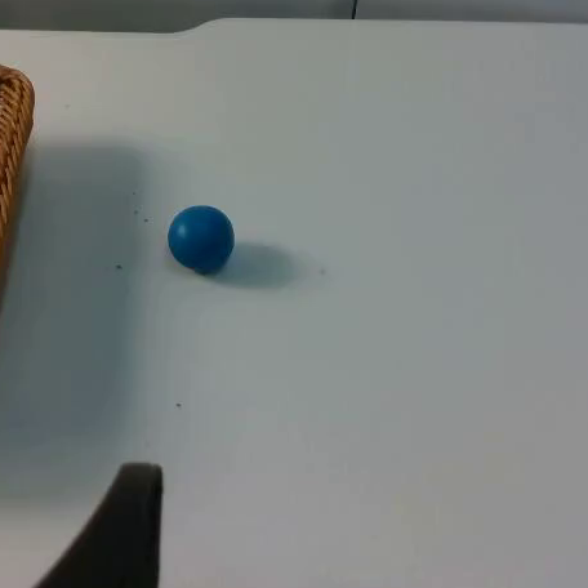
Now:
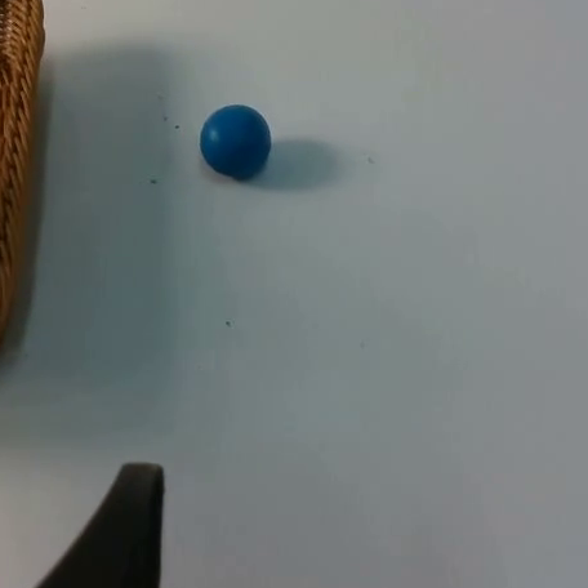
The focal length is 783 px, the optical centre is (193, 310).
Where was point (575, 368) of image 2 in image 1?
[502, 476]
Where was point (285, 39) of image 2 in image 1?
[253, 156]
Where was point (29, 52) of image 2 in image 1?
[17, 134]
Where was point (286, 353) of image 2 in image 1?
[235, 438]
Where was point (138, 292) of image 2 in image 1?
[96, 366]
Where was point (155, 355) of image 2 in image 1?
[107, 428]
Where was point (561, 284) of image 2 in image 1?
[491, 398]
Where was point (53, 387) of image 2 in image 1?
[1, 450]
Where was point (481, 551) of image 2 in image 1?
out of view
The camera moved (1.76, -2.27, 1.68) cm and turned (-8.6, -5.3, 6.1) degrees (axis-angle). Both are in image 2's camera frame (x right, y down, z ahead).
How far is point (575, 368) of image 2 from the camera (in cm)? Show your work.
In image 1: (502, 476)
Lens distortion: small
Without the rotation = (502, 476) rotated by (8.6, 5.3, -6.1) degrees = (593, 322)
Disparity in y = 322 - 368 = -46 px
Pixels from centre = 322 - 310 = 12 px
Depth = (focal length * move down - pixels from centre * move ahead) / disparity = (783 * (-2.27) - 12 * 1.68) / (-46) = (-1777.41 - 20.16) / (-46) = -1797.57 / (-46) = 39.1 cm
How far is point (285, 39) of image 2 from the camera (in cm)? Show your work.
In image 1: (253, 156)
Lens distortion: small
Without the rotation = (253, 156) rotated by (8.6, 5.3, -6.1) degrees = (307, 17)
Disparity in x = 307 - 285 = 22 px
Pixels from centre = 307 - 193 = 114 px
Depth = (focal length * move right - pixels from centre * move ahead) / disparity = (783 * 1.76 - 114 * 1.68) / 22 = (1378.08 - 191.52) / 22 = 1186.56 / 22 = 53.9 cm
